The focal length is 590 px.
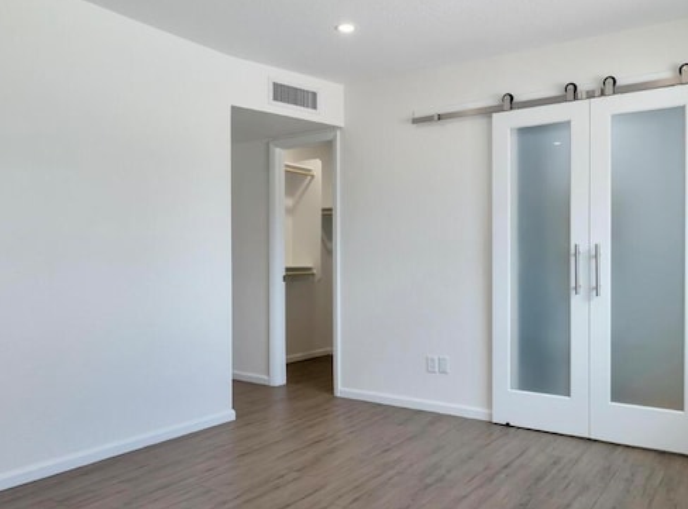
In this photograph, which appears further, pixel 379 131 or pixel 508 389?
pixel 379 131

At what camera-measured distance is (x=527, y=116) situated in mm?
3869

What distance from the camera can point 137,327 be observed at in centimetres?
358

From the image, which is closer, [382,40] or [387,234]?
[382,40]

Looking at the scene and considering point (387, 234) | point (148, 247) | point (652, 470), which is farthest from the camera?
point (387, 234)

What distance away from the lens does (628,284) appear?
353cm

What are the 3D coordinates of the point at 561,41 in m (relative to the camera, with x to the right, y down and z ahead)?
(1.42, -1.39, 3.78)

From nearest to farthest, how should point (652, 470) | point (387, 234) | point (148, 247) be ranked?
point (652, 470) < point (148, 247) < point (387, 234)

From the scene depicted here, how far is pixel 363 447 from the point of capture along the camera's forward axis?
3.57 metres

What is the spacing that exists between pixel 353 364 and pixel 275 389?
2.65ft

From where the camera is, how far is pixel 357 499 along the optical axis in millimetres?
2801

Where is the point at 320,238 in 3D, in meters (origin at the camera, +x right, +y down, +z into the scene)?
(-0.27, -0.18, 6.95)

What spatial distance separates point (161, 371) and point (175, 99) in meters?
1.72

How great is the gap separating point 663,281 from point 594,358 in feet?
2.04

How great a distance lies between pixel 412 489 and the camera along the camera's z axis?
9.52 ft

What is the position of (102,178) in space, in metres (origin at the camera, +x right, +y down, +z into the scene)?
(-1.36, -0.43, 3.40)

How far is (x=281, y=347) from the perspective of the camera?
5374mm

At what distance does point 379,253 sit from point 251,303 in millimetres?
1482

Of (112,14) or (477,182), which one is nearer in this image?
(112,14)

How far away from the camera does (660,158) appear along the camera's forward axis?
11.2ft

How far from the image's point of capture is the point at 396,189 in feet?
15.0

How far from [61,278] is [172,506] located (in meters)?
1.34

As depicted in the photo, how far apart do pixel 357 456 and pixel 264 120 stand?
263 cm
